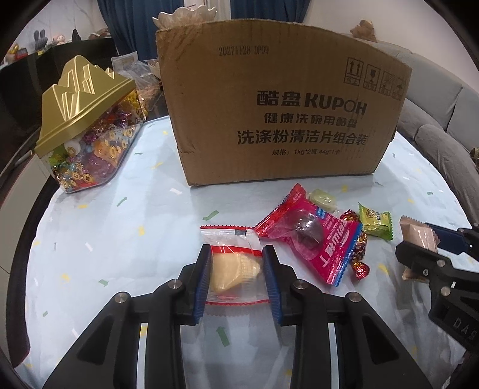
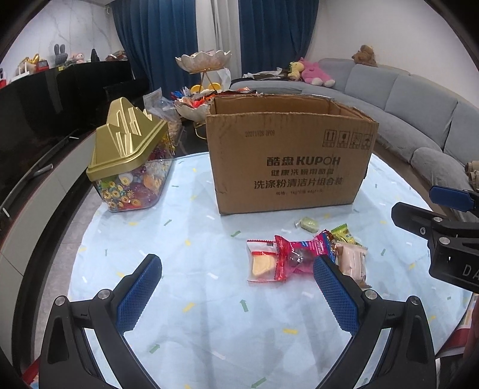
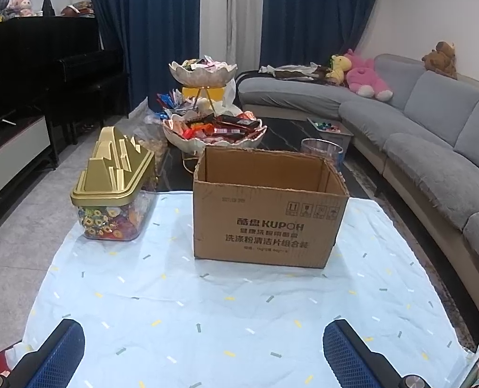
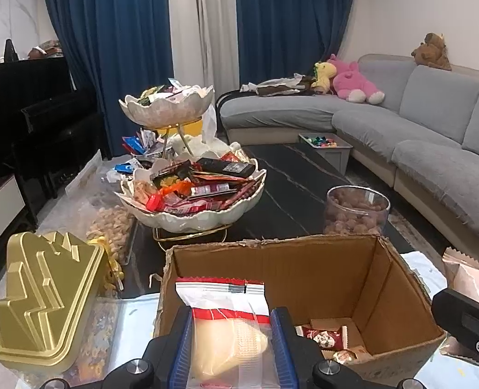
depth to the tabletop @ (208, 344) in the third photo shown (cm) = 34.5
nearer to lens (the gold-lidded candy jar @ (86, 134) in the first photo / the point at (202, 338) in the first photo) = point at (202, 338) in the first photo
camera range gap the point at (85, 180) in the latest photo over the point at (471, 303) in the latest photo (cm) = 40.2
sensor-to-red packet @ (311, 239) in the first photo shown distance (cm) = 11.6
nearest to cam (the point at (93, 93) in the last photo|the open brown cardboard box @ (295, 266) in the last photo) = open brown cardboard box @ (295, 266) in the last photo
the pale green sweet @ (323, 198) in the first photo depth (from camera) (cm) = 15.9
